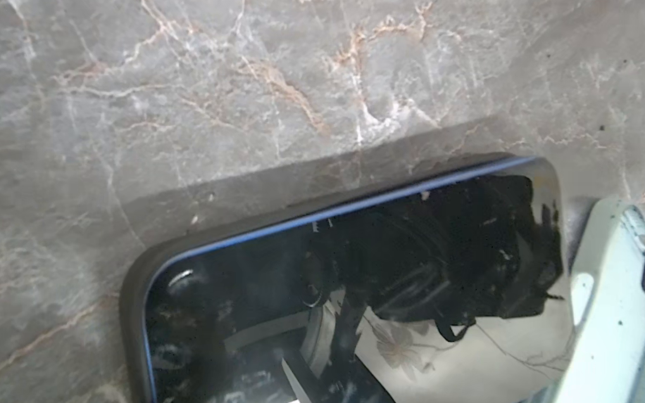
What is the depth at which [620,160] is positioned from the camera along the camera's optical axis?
0.25 metres

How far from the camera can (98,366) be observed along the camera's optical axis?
0.10m

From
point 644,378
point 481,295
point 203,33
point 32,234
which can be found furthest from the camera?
point 644,378

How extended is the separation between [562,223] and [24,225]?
170mm

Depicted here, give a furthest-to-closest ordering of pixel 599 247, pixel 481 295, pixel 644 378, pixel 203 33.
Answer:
1. pixel 644 378
2. pixel 599 247
3. pixel 481 295
4. pixel 203 33

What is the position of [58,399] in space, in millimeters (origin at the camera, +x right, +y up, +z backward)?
(-58, -41, -97)

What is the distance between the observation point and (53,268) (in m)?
0.10

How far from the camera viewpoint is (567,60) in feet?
0.72

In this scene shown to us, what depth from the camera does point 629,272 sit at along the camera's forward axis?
23.9 cm

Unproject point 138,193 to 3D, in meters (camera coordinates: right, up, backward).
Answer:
(-0.044, 0.002, -0.106)

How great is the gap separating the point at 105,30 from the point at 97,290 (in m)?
0.06

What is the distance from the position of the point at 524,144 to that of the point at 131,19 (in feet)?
0.51

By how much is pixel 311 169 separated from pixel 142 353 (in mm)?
66

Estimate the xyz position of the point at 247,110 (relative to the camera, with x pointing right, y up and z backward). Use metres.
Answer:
(-0.021, 0.023, -0.124)

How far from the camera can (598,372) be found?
22.7cm

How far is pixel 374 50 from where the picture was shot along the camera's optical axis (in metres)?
0.15

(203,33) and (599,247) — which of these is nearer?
(203,33)

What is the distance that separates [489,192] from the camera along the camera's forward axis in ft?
0.54

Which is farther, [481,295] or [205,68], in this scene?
[481,295]

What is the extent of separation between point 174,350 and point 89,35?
0.229 ft

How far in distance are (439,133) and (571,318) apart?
3.04 inches

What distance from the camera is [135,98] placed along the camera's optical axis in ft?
0.34

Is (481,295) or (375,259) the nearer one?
(375,259)
